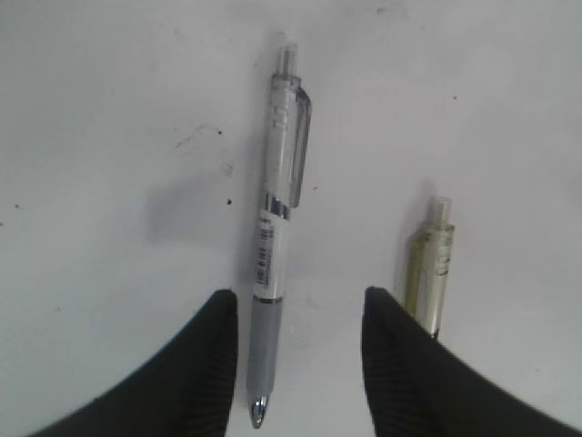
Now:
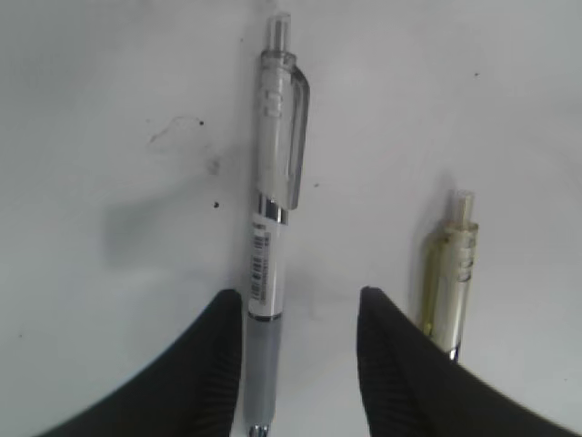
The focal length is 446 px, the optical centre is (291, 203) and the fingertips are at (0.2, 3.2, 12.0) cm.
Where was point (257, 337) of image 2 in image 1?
[260, 318]
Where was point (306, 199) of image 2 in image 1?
[307, 199]
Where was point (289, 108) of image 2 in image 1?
[294, 122]
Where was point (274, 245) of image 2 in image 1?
[277, 237]
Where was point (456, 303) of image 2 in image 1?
[435, 294]
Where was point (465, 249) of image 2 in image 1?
[443, 247]
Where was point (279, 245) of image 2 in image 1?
[282, 238]
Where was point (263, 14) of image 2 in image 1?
[274, 44]
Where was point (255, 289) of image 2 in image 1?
[260, 274]
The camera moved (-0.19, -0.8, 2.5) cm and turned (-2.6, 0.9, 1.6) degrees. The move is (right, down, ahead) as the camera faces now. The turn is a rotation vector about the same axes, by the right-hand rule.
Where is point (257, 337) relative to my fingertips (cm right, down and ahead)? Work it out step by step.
Match in image 1: (260, 318)
Lens distortion: small
Without the rotation = (260, 318) rotated by (2.6, -0.9, -1.6) degrees = (256, 298)
Shift in y = 298 − 337 = -39 px
Pixels from centre = 298 − 203 = 95 px
Depth = (focal length × move down − pixels from centre × move ahead) ÷ shift = (446 × (-0.8) − 95 × 2.5) ÷ (-39) = (-356.8 − 237.5) ÷ (-39) = -594.3 ÷ (-39) = 15.2 cm
Right of the camera = (x − centre x) × depth ÷ focal length = (257 − 291) × 15.2 ÷ 446 = -1.2 cm
Down from the camera = (y − centre y) × depth ÷ focal length = (337 − 203) × 15.2 ÷ 446 = 4.6 cm
Offset = (right, down, depth) − fingertips = (-1.2, 4.6, 15.2) − (0.2, 3.2, 12.0) = (-1.4, 1.4, 3.2) cm
Would the fingertips close on that exact spot? no
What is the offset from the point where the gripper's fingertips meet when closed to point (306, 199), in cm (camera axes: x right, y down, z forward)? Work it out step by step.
Match in image 1: (307, 199)
Lens distortion: small
Without the rotation = (307, 199) rotated by (2.6, -0.9, -1.6) degrees = (300, 178)
Shift in y = 178 − 199 = -21 px
Pixels from centre = 178 − 203 = -25 px
Depth = (focal length × move down − pixels from centre × move ahead) ÷ shift = (446 × (-0.8) − (-25) × 2.5) ÷ (-21) = (-356.8 − (-62.5)) ÷ (-21) = -294.3 ÷ (-21) = 14.0 cm
Right of the camera = (x − centre x) × depth ÷ focal length = (306 − 291) × 14.0 ÷ 446 = 0.5 cm
Down from the camera = (y − centre y) × depth ÷ focal length = (199 − 203) × 14.0 ÷ 446 = -0.1 cm
Offset = (right, down, depth) − fingertips = (0.5, -0.1, 14.0) − (0.2, 3.2, 12.0) = (0.3, -3.3, 2.0) cm
Would the fingertips close on that exact spot? no
